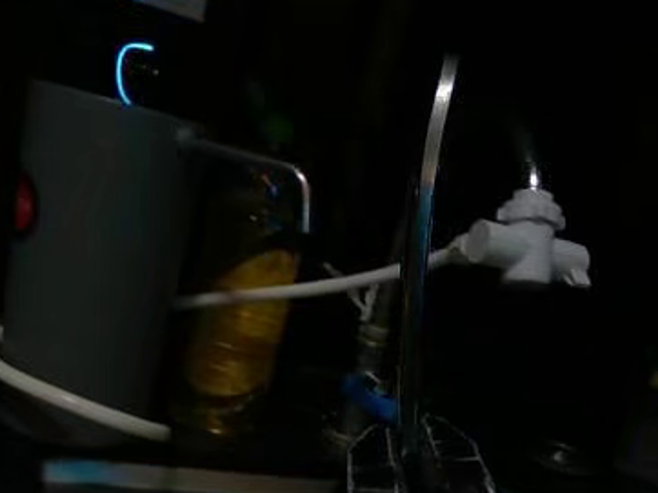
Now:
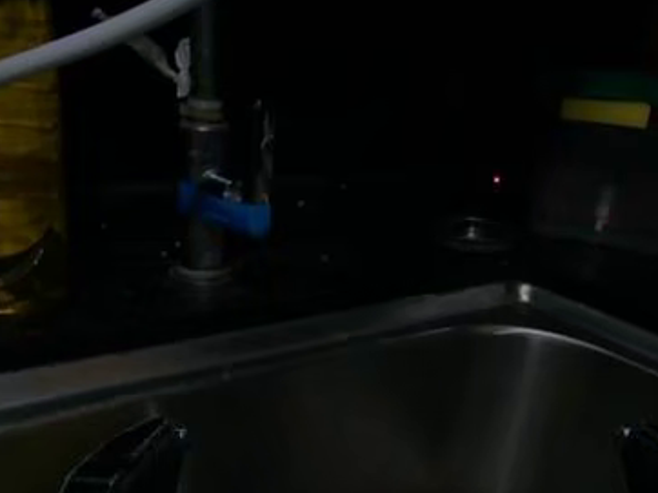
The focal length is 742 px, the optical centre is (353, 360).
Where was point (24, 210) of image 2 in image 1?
[245, 370]
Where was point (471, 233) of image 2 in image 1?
[558, 456]
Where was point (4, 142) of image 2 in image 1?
[247, 328]
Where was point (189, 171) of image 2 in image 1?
[355, 369]
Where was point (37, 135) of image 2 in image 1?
[267, 327]
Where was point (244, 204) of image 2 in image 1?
[384, 397]
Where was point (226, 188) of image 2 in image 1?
[376, 385]
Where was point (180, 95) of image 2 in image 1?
[362, 319]
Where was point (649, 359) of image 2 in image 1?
out of view
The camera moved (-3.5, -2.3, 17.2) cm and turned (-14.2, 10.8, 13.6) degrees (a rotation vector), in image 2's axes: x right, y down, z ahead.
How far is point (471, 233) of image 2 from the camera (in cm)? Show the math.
Match in image 1: (558, 456)
Lens distortion: small
With the camera's turn undone = (558, 456) rotated by (14.2, -10.8, -13.6) degrees = (409, 239)
Shift in x = 409 - 471 = -62 px
Pixels from centre = 409 - 353 = 56 px
Depth = (focal length · move right - pixels from centre · move ahead) / shift = (742 · (-3.5) - 56 · 17.2) / (-62) = (-2597 - 963.2) / (-62) = -3560.2 / (-62) = 57.4 cm
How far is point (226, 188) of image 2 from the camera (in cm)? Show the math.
Match in image 1: (376, 385)
Lens distortion: small
With the camera's turn undone = (376, 385) rotated by (14.2, -10.8, -13.6) degrees = (218, 210)
Shift in y = 210 - 188 = 22 px
Pixels from centre = 210 - 360 = -150 px
Depth = (focal length · move down - pixels from centre · move ahead) / shift = (742 · (-2.3) - (-150) · 17.2) / 22 = (-1706.6 - (-2580)) / 22 = 873.4 / 22 = 39.7 cm
